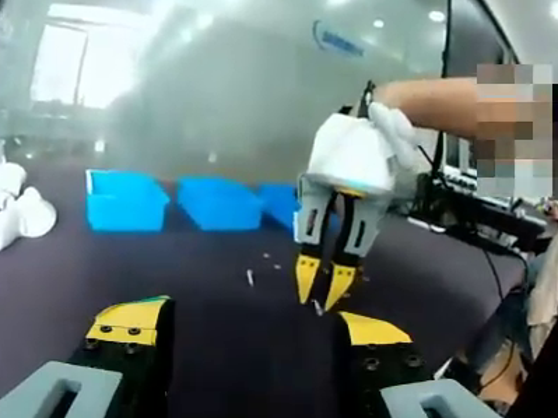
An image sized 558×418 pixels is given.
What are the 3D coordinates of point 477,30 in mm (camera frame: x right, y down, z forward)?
(738, -609, 740)

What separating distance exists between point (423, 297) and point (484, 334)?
110 mm

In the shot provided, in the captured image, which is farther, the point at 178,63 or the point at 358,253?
the point at 178,63

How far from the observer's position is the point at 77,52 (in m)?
0.509

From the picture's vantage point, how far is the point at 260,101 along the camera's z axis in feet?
2.676

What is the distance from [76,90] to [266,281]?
2.039 ft

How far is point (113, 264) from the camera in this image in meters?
0.291

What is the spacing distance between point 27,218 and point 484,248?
91.9 cm

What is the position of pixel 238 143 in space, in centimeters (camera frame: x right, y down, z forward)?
(-11.5, -18.7, 82.3)

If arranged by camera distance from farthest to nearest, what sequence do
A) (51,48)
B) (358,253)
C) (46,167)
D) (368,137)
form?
(46,167), (51,48), (358,253), (368,137)

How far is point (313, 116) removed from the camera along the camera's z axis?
932mm

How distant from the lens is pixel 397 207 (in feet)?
2.966

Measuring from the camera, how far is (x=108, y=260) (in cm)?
29.6

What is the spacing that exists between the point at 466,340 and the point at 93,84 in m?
0.847

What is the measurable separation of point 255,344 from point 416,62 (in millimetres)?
1374

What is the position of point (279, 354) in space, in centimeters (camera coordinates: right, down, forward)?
(0.2, 12.1, 22.5)

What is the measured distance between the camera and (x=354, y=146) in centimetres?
21.2

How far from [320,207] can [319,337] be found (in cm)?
12.4

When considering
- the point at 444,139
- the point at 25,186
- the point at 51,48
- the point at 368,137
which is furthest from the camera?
the point at 444,139

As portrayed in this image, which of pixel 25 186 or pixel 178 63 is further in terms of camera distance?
pixel 178 63

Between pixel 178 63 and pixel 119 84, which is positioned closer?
pixel 119 84

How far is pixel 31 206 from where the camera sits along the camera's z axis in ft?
0.914

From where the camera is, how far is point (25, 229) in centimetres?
26.5
